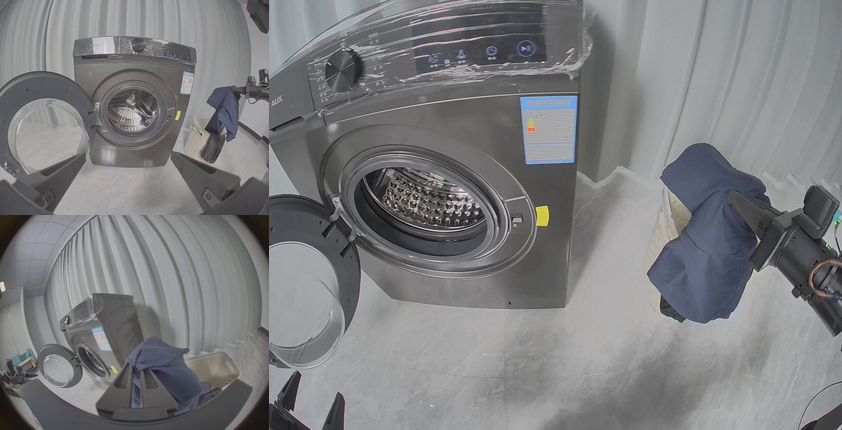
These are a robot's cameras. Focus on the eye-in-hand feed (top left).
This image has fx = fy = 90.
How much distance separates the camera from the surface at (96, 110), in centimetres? 43.3 cm
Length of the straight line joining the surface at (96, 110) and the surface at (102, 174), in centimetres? 49.5 cm
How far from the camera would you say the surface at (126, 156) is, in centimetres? 56.2 cm
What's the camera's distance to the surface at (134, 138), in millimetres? 512 mm
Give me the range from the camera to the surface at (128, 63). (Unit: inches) 14.1 in
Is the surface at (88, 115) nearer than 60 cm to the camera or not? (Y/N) Y
